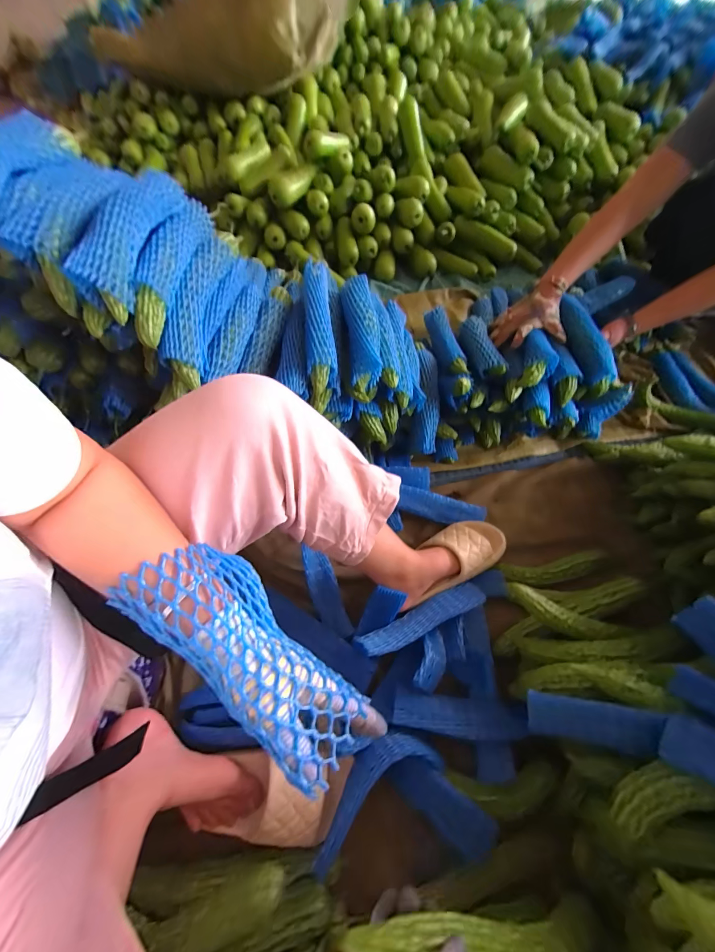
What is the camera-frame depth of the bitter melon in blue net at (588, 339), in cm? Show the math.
Edges: (565, 294), (607, 391)
Physical size across the view ≈ 22.0 cm
Size in the image = √((607 − 565)² + (391 − 294)²) = 106 px
Focal length ≈ 330 px
Depth = focal length × physical size ÷ size in the image = 330 × 22.0 ÷ 106 = 68.5 cm
